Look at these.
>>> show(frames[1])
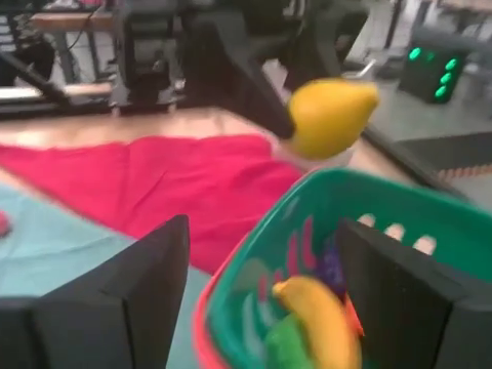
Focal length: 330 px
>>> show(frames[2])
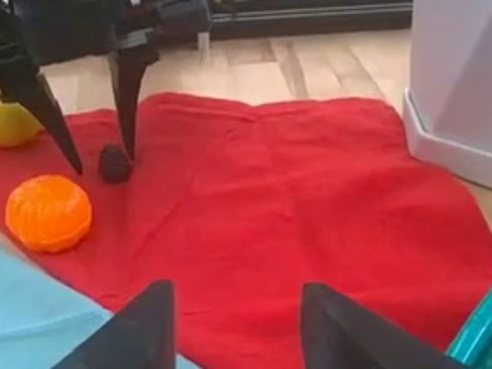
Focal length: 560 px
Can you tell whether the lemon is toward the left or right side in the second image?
left
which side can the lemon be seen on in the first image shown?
right
